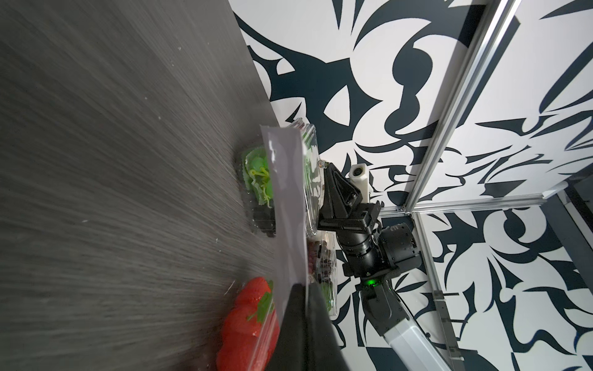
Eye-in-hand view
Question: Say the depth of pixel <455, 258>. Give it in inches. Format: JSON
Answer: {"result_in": 33.3}

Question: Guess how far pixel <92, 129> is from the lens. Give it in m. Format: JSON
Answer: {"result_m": 0.114}

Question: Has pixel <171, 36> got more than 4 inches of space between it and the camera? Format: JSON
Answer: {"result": true}

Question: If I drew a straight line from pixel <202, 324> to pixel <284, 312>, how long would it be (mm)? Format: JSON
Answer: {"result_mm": 146}

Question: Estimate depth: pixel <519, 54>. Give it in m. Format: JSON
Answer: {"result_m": 0.395}

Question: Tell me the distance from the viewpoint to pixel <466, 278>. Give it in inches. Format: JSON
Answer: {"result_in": 31.6}

